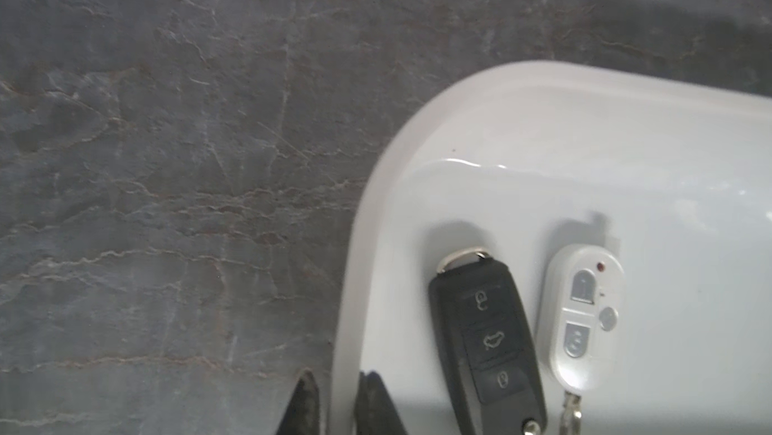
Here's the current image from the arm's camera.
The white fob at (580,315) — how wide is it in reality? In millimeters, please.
Approximately 30 millimeters.
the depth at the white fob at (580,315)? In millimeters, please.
Approximately 146 millimeters.
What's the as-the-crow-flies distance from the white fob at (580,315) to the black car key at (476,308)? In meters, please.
Approximately 0.046 meters.
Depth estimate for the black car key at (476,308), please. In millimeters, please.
Approximately 137 millimeters.
